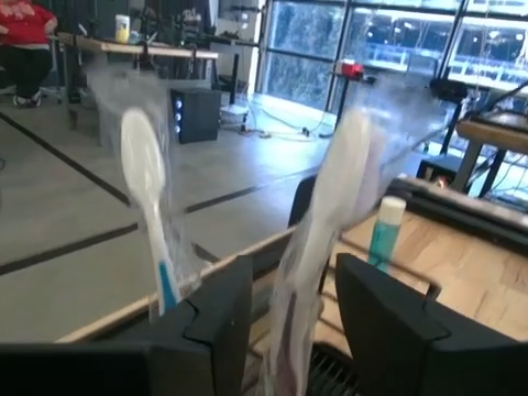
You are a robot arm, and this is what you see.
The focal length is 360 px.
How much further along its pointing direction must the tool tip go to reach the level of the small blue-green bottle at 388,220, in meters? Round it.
0.22 m forward.

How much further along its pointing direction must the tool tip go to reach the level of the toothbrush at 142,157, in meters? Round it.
0.02 m forward.

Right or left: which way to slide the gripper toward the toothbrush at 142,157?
Pretty sure it's left.

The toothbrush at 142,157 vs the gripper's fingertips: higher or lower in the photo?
In the photo, the toothbrush at 142,157 appears higher than the gripper's fingertips.

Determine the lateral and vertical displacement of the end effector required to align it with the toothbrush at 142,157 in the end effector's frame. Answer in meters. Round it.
In the gripper's own frame, pointing the fingers straight at the toothbrush at 142,157 calls for a shift of 0.05 m left and 0.03 m up.

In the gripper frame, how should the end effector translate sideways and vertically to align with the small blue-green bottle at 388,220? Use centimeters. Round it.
The gripper should go 11 cm right and 8 cm down.

